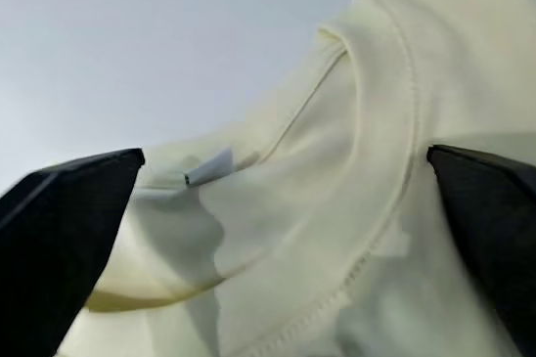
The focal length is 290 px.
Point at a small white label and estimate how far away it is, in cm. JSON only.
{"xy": [220, 165], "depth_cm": 11.0}
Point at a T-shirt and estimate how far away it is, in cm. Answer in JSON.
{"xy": [311, 259], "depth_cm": 8.8}
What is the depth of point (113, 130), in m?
0.143
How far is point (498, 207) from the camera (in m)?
0.066
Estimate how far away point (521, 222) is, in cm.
6.0
